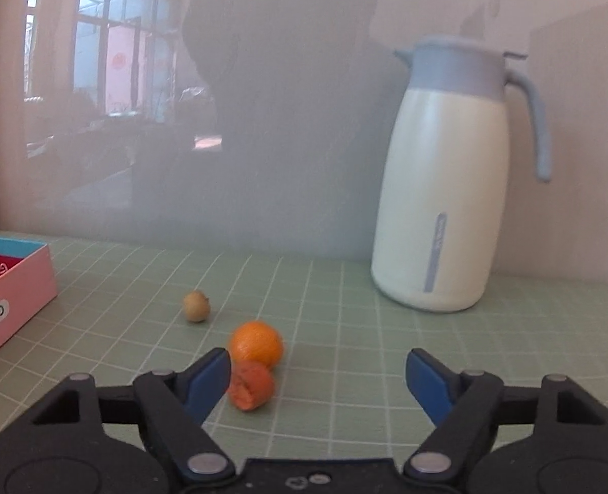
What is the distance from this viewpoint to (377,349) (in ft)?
0.98

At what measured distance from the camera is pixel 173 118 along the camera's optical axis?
0.46m

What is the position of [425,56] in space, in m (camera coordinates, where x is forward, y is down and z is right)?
(0.305, -0.176, 0.109)

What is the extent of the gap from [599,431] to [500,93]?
327 millimetres

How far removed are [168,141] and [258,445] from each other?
1.307ft

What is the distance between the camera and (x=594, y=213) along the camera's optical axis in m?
0.41

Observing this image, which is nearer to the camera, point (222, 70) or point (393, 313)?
point (393, 313)

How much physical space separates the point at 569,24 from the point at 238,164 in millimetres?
478

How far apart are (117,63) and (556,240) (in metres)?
0.65

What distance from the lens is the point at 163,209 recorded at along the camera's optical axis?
499 millimetres

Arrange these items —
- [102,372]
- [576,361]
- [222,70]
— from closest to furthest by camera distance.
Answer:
[102,372], [576,361], [222,70]

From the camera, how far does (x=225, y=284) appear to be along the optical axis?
1.273 ft

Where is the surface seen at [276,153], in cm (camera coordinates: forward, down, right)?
(45.4, -11.4, -3.4)

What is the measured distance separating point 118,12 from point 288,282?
0.44 meters

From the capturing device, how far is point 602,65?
34.3cm

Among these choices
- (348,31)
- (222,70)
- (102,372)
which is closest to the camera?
(102,372)

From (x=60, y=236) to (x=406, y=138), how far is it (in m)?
0.55

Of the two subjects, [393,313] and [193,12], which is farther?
[193,12]

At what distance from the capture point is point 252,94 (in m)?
0.43

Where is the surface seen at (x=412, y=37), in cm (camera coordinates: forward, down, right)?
(38.3, -24.8, 12.3)

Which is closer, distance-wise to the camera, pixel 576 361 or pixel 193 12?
pixel 576 361

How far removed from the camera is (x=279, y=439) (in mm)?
210

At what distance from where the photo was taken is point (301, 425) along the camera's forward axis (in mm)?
222
